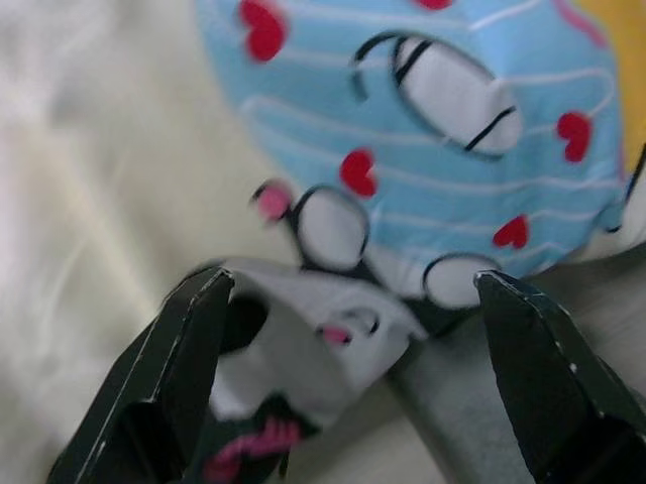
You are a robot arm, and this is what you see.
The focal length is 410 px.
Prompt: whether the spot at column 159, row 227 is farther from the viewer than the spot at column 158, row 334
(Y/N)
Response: Y

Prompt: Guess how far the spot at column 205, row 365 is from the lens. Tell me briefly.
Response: 0.088 m or so.

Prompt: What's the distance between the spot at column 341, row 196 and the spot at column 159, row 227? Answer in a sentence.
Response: It's about 0.058 m.

